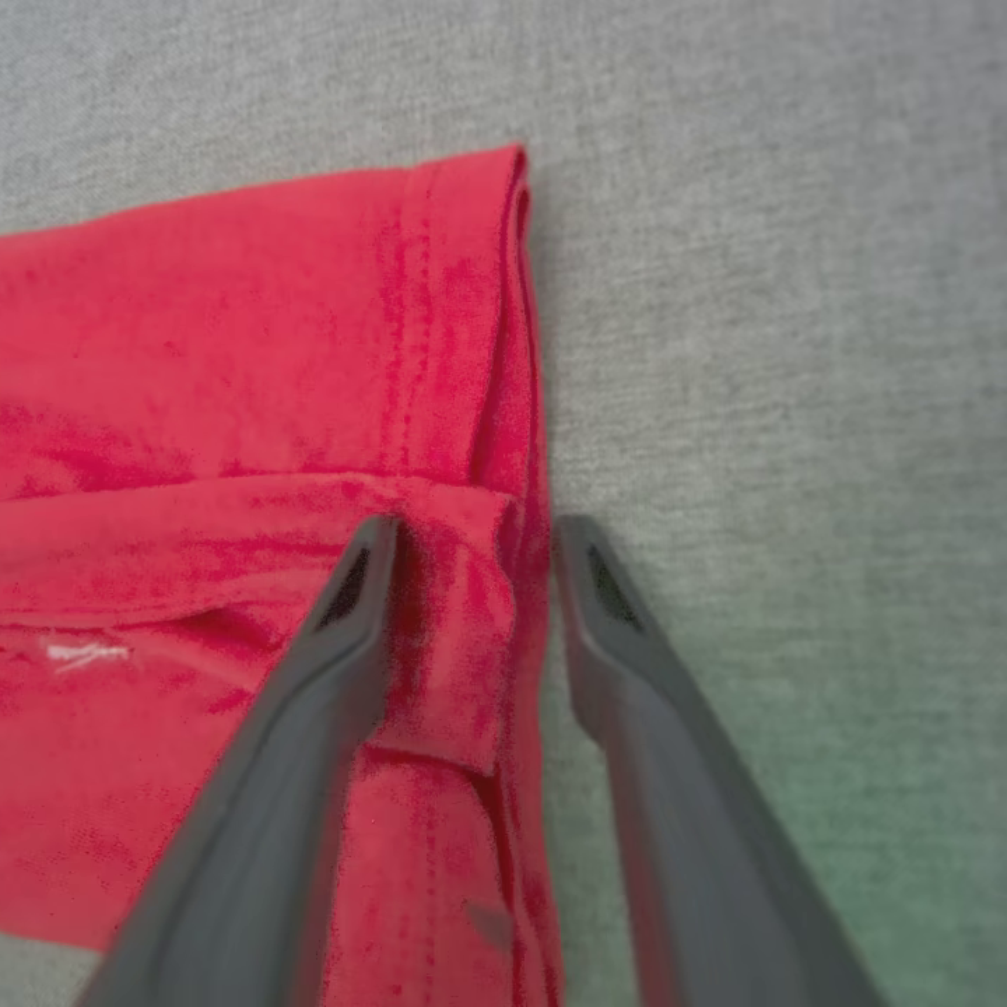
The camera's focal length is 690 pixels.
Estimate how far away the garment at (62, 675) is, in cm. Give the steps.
True size ≈ 14.4 cm
Opposite edges: (52, 229), (69, 941)
Apparent size = √((69 - 52)² + (941 - 229)²) = 712 px
Distance = focal length · true size / apparent size = 690 · 14.4 / 712 = 14.0 cm
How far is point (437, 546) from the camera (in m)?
0.106
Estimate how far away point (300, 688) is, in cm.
7.8
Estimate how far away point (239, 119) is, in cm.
13.4
